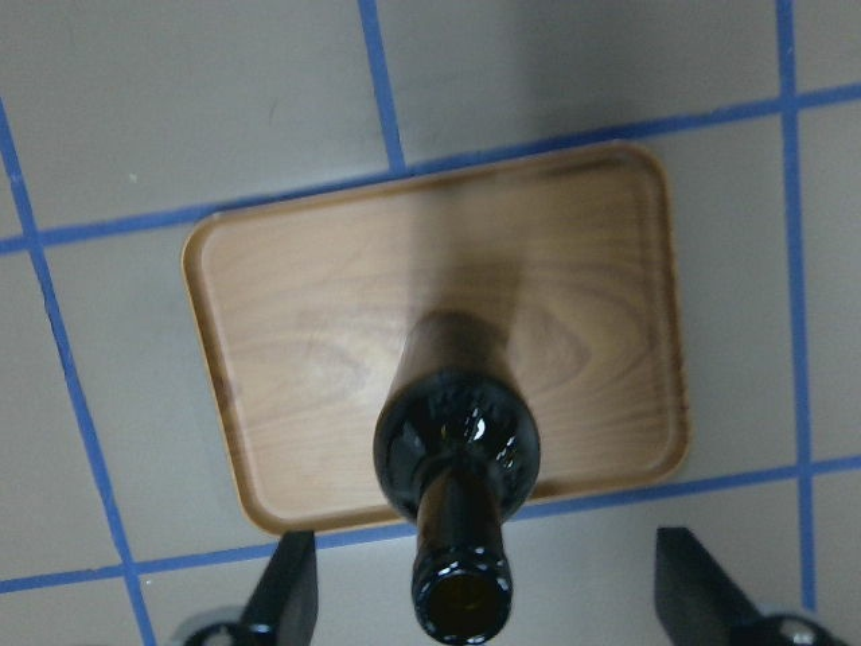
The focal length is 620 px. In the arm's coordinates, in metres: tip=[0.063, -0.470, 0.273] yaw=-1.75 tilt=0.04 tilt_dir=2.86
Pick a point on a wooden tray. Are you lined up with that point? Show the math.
Wooden tray: pixel (548, 245)
Spot straight below the gripper: (466, 439)
Offset right in the picture ≈ 0.063 m
Offset up in the picture ≈ 0.071 m
Picture right, in the arm's axes = (cos(yaw), sin(yaw)) = (cos(-1.75), sin(-1.75)) = (-0.178, -0.984)
Picture up, in the arm's axes = (-sin(yaw), cos(yaw)) = (0.984, -0.178)
Move = offset right × picture right + offset up × picture up = 0.063 × (-0.178, -0.984) + 0.071 × (0.984, -0.178) = (0.059, -0.075) m
Goal = tip + move = (0.063, -0.470) + (0.059, -0.075) = (0.122, -0.545) m
Length of the move = √(0.059² + (-0.075)²) = 0.095 m
Lined up (within 0.02 m)? 0.095 ≥ 0.02, so no
